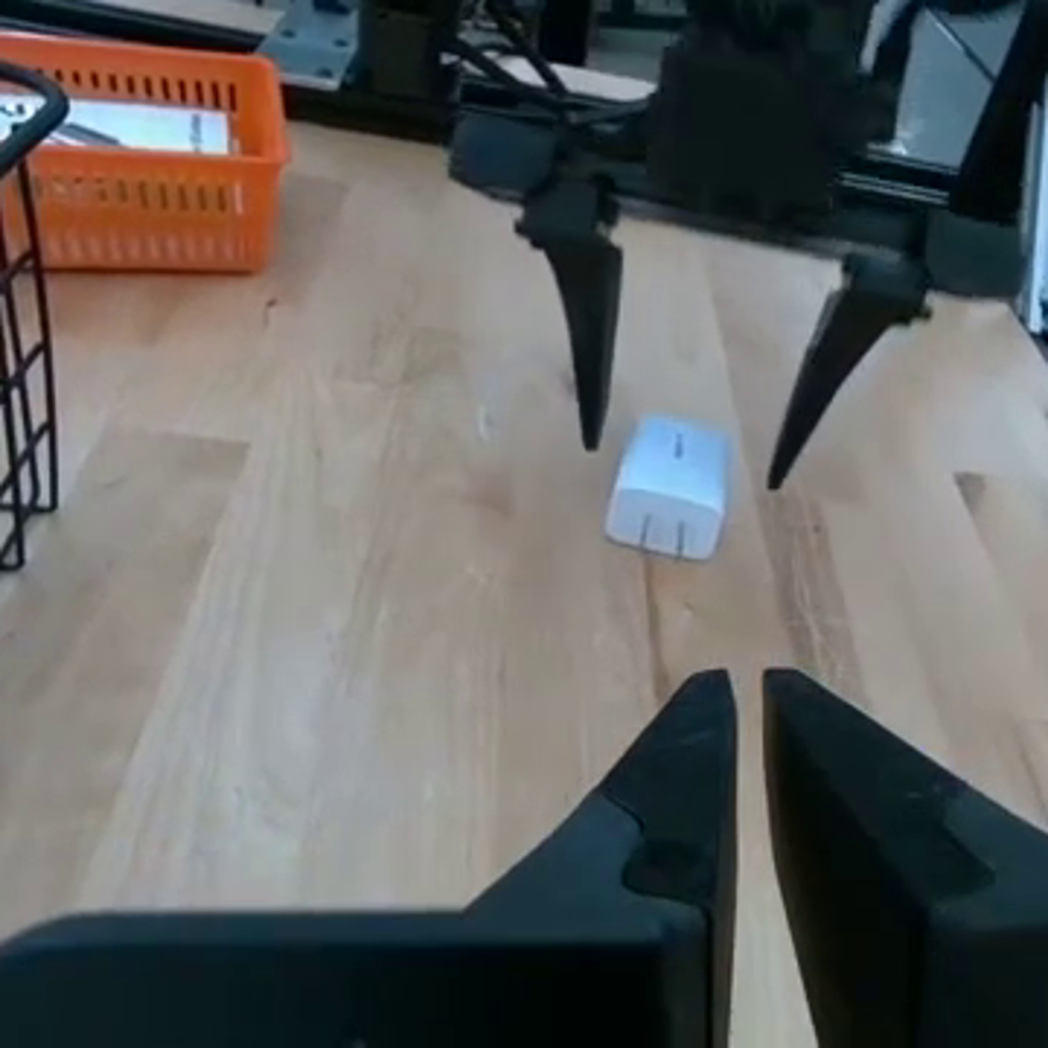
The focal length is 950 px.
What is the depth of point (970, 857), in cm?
6.3
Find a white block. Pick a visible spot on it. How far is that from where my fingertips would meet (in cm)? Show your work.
Where the fingertips would meet: pixel (741, 699), depth ≈ 11.0 cm
White block: pixel (671, 484), depth ≈ 32.1 cm
Forward = object depth − fingertip depth = 32.1 − 11.0 = 21.1 cm
Right of the fingertips ≈ -0.4 cm
Down from the fingertips ≈ -3.6 cm
Straight-line distance = √(forward² + right² + down²) = √(21.1² + (-0.4)² + (-3.6)²) = 21.4 cm
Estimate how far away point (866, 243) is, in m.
0.298
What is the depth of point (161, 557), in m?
0.289
